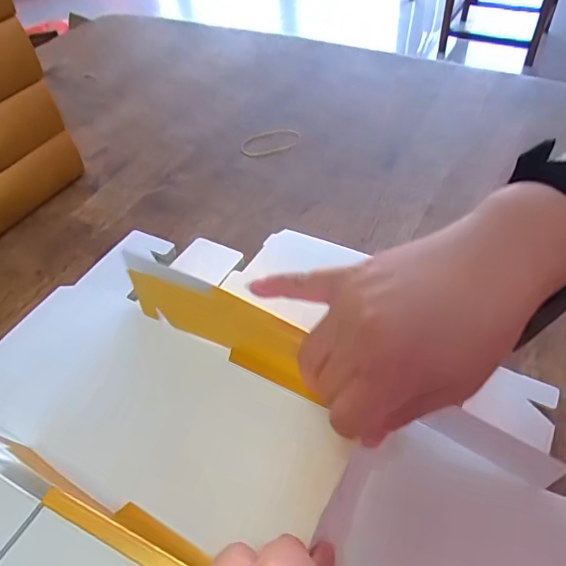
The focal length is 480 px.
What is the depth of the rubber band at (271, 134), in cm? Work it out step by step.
Edge pixels: (240, 151), (300, 135)
Real span ≈ 6.7 cm
Span in the image = sqrt((300 - 240)^2 + (151 - 135)^2) = 62 px
Depth = focal length * real span / span in the image = 480 * 6.7 / 62 = 51.9 cm
